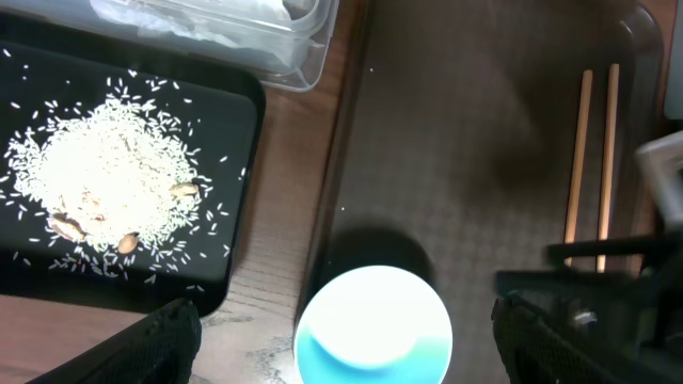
The light blue bowl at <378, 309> lies ahead of the gripper tips, along the gripper axis, by 15.0cm.
The horizontal offset in the image from the tool tip to the black tray at <446, 188> is 9.3cm right.
Measured against the claw, the light blue bowl lies right.
The image puts the black tray at <446, 188> at a depth of 31.7cm.
